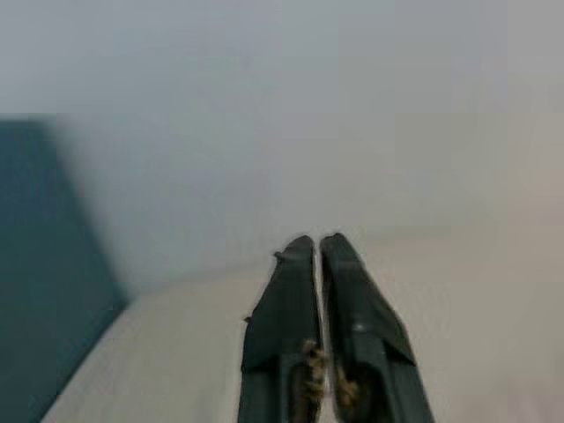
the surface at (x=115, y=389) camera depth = 58.5 cm.
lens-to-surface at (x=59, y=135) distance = 77.1 cm.
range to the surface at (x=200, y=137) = 76.7 cm.
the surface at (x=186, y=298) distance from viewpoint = 82.7 cm.
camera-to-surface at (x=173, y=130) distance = 76.5 cm.
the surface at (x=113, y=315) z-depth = 81.2 cm.
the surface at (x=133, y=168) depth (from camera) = 78.2 cm.
